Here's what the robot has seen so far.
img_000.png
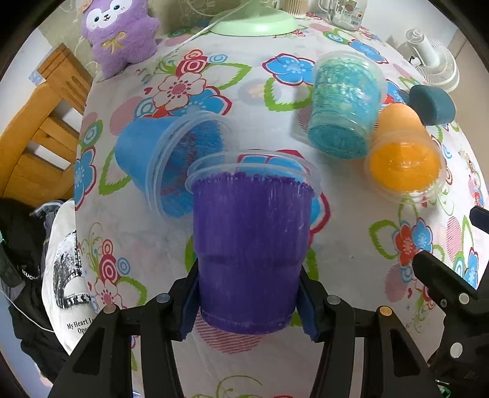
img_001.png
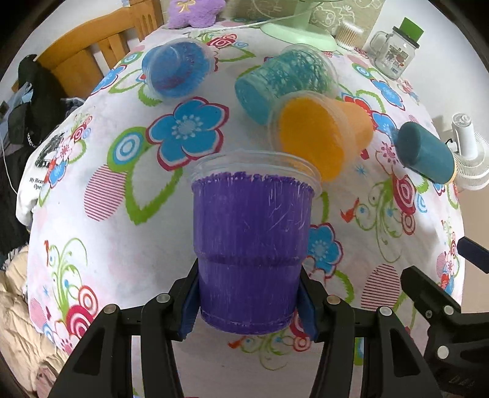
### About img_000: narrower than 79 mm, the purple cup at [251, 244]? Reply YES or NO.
YES.

